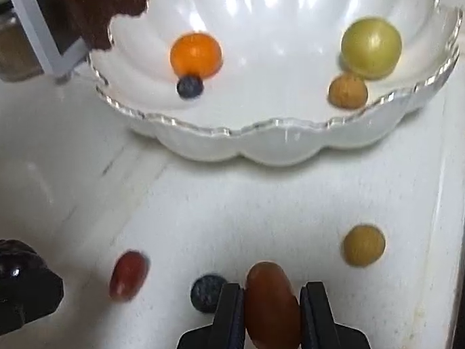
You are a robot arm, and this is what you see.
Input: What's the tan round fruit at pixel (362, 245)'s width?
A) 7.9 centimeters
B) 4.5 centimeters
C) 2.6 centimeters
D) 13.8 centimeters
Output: C)
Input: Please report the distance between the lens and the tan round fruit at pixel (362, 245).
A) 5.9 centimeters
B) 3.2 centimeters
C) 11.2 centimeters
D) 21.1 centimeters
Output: D)
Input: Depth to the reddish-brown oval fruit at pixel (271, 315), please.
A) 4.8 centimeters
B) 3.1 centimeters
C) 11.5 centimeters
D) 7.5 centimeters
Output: C)
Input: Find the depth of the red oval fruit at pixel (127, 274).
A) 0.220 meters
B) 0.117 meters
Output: A)
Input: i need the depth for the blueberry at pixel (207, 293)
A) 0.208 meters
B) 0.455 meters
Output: A)
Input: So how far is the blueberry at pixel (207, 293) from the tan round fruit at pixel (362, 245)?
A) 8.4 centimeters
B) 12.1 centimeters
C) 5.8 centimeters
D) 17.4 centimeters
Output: A)
